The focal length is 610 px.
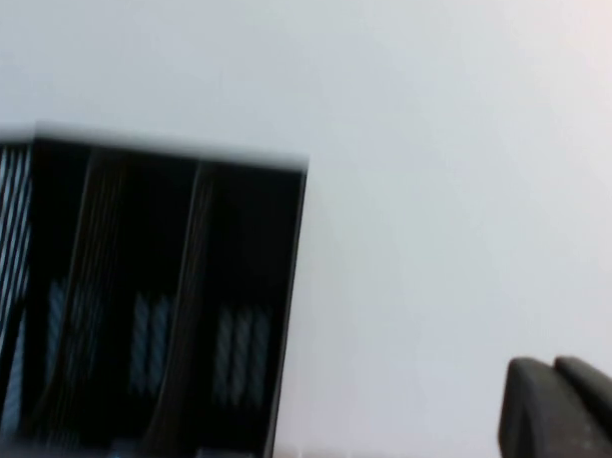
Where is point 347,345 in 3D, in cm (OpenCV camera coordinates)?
(4.2, 11.9, 61.6)

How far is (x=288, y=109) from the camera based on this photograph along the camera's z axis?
1.916 feet

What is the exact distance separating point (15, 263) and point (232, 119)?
0.762ft

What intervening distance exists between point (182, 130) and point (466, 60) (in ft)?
0.911

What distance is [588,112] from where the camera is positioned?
1.945 ft

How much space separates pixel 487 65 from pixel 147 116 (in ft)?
1.070

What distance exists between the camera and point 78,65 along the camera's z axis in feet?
1.879

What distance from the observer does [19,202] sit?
53.0cm

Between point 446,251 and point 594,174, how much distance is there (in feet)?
0.531

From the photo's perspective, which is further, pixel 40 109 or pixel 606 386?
pixel 40 109

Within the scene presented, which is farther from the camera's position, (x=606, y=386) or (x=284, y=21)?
(x=284, y=21)

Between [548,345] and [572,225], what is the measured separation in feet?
0.409

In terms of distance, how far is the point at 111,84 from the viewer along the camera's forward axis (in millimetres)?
576

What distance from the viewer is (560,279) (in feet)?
2.015

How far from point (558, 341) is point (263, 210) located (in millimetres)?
331

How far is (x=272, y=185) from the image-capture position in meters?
0.550

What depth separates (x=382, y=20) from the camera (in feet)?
1.886

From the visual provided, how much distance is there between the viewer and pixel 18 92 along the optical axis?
22.60 inches

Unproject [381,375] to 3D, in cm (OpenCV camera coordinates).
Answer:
(7.7, 15.0, 61.9)

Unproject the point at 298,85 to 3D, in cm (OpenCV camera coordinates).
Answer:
(-0.7, -13.7, 58.1)

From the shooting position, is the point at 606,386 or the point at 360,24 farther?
the point at 360,24
